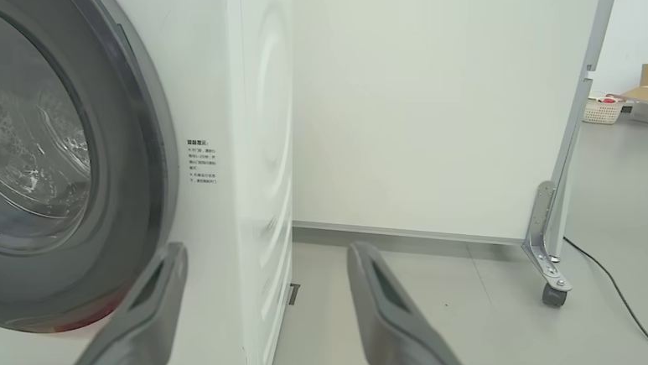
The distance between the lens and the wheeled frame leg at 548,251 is 111.5 centimetres.
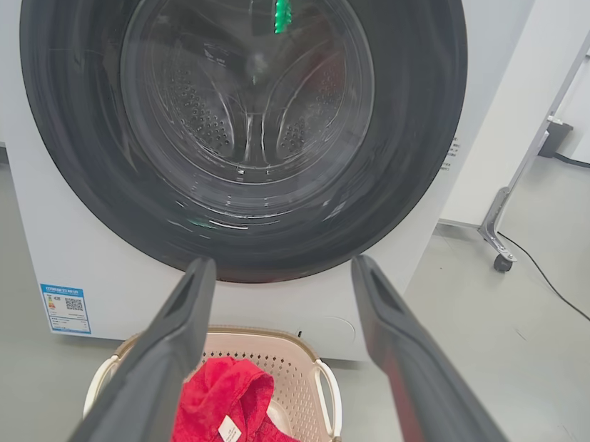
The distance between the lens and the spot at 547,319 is 82.6 centimetres.
